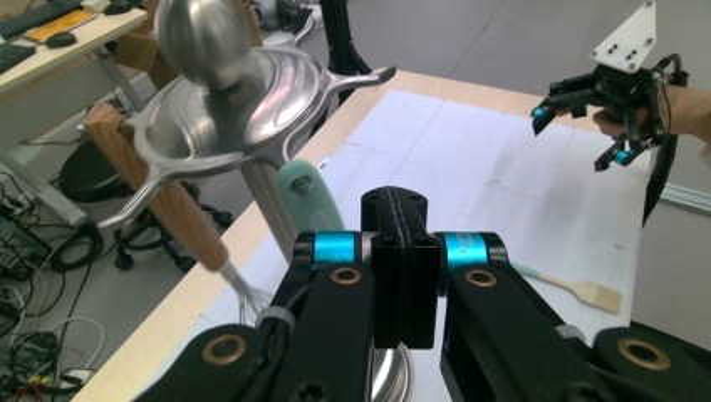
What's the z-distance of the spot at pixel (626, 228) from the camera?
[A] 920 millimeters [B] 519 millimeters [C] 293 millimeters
[B] 519 millimeters
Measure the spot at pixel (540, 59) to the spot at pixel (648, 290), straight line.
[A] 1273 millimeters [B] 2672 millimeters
[A] 1273 millimeters
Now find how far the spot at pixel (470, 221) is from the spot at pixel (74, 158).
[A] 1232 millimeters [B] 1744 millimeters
[A] 1232 millimeters
